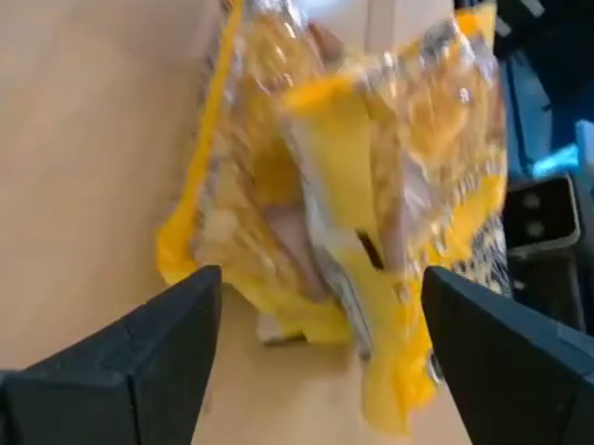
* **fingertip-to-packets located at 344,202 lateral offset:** right by 9 millimetres
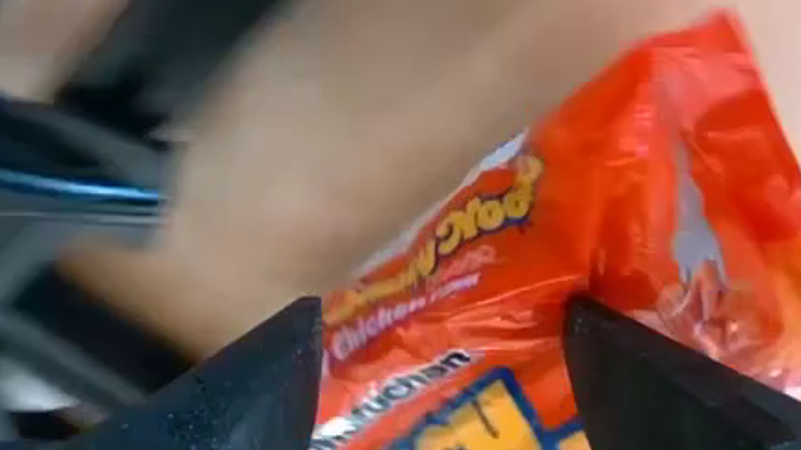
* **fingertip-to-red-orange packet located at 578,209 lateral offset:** right by 21 millimetres
